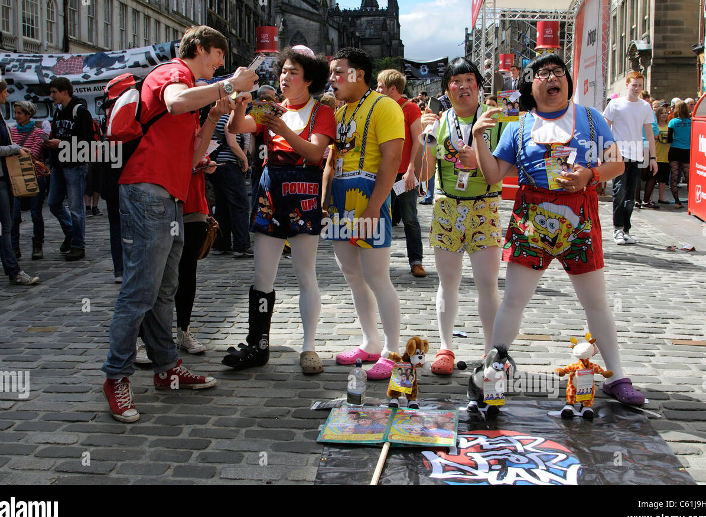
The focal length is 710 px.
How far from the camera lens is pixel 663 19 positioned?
3098 cm

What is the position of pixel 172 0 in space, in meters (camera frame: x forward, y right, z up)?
(44.31, -11.30, 16.17)

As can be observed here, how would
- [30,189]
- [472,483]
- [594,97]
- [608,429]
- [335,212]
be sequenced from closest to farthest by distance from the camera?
[472,483], [608,429], [335,212], [30,189], [594,97]

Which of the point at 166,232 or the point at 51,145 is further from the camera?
the point at 51,145

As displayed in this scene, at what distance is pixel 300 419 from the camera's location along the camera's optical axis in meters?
4.09

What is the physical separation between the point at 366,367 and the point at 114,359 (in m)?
1.72

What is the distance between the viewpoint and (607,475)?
3.29 metres

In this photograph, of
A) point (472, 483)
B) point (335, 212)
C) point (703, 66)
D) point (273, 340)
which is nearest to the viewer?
point (472, 483)

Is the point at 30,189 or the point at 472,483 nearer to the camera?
the point at 472,483

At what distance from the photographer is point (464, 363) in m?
5.00

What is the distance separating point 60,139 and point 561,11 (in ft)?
55.3

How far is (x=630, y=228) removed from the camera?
38.0 ft

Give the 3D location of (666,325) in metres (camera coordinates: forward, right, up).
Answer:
(6.14, 2.72, -0.58)

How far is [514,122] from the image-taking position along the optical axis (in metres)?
4.26

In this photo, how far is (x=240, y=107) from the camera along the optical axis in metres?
4.35

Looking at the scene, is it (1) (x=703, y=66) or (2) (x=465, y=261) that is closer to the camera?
(2) (x=465, y=261)

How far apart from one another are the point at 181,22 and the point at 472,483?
155 feet

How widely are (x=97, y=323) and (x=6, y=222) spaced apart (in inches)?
100

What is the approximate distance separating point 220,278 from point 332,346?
3.01 m

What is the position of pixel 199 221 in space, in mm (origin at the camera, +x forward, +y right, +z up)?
(5253, -1137, 279)

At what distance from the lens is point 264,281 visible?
16.0 feet

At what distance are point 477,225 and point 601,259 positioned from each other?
90 centimetres
